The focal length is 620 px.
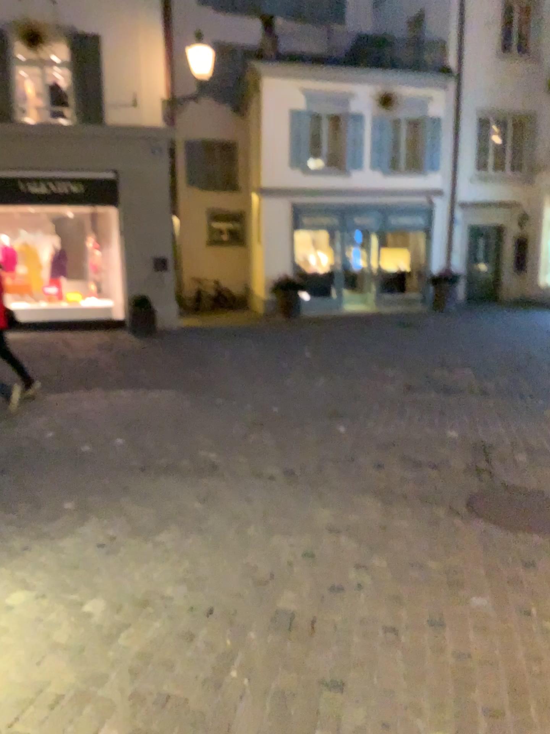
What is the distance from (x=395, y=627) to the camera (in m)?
2.79

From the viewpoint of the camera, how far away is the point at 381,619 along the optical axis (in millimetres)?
2850

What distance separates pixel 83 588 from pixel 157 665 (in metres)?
0.83

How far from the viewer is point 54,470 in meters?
4.96

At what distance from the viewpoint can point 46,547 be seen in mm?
3646

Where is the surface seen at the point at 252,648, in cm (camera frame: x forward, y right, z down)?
(263, -9, 124)

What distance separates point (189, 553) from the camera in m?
3.50

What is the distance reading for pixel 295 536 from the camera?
3.72m

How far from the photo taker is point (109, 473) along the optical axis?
4.86 m

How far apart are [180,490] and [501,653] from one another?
2493 mm

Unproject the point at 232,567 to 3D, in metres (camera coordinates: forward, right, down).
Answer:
(3.33, -0.23, 1.13)

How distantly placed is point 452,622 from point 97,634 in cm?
163

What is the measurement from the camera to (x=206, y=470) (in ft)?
16.1

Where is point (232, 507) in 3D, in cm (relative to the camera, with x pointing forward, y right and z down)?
(416, -28, 100)

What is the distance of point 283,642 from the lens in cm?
268
